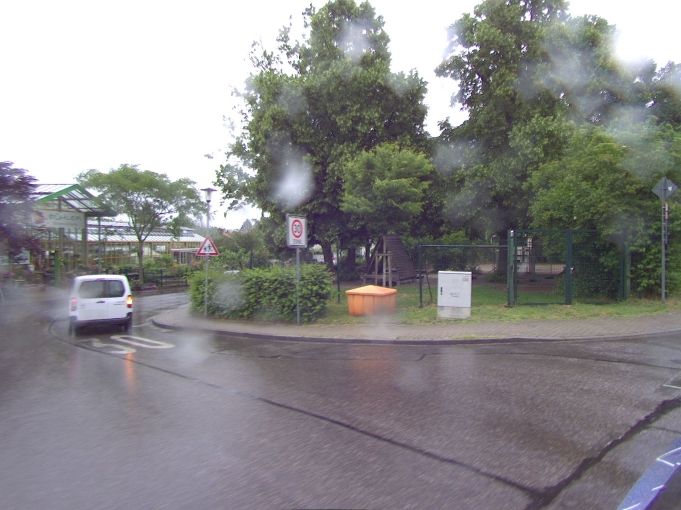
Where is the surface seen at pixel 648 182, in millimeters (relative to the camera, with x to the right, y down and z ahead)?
(8142, -1856, 11371)

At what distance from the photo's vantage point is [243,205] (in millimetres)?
28807

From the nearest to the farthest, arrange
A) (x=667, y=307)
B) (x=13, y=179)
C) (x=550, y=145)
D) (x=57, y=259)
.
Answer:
(x=667, y=307) → (x=550, y=145) → (x=13, y=179) → (x=57, y=259)

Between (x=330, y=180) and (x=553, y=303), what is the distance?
1064 centimetres

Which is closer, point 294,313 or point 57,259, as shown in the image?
point 294,313

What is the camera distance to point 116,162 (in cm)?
2935

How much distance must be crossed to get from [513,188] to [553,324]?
9.11 meters

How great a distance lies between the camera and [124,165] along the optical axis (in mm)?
28728

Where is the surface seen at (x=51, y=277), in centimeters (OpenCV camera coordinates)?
(-2122, 161, 3046)

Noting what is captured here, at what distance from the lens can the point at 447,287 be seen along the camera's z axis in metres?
10.6

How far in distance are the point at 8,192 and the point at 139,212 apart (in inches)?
326

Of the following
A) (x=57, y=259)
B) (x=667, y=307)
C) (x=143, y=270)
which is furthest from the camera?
(x=143, y=270)

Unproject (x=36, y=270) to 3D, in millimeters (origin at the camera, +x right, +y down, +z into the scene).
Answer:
(-22128, 1055, 30191)

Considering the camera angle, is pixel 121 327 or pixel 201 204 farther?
pixel 201 204

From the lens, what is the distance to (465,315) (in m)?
10.4

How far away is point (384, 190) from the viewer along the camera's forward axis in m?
14.7

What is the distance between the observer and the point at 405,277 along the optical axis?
19249mm

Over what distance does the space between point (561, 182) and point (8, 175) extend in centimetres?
2510

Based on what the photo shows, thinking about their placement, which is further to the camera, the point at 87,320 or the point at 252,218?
the point at 252,218

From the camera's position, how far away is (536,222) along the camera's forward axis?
45.9 feet

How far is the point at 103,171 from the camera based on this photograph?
30118 mm

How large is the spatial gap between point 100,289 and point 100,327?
112cm

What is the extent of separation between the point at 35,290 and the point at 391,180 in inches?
927
